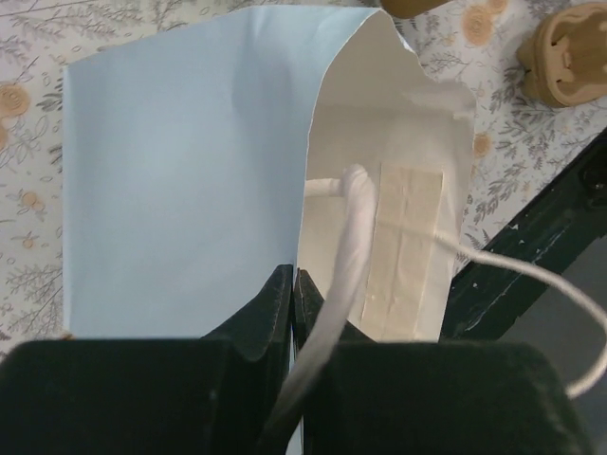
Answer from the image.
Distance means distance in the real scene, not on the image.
Query: Point (x=573, y=202) from point (x=35, y=282), distance?
Result: ~68.4 cm
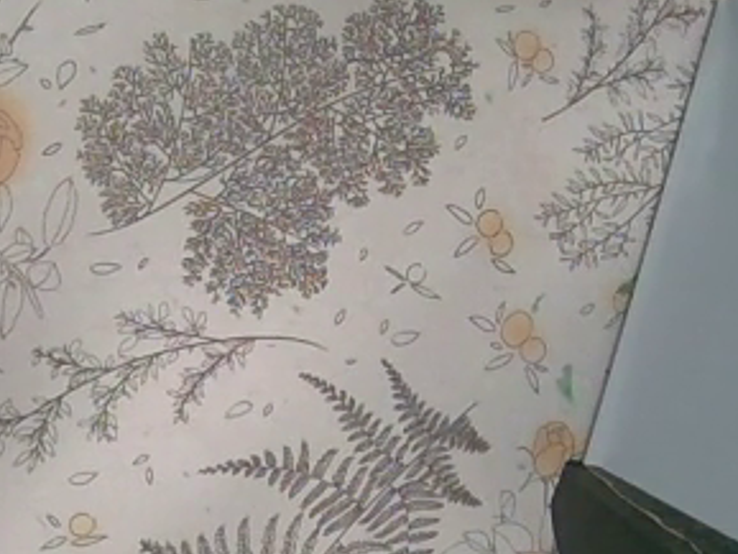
Query: Point (x=371, y=338) from point (x=154, y=75), distance?
Result: ~10.5 cm
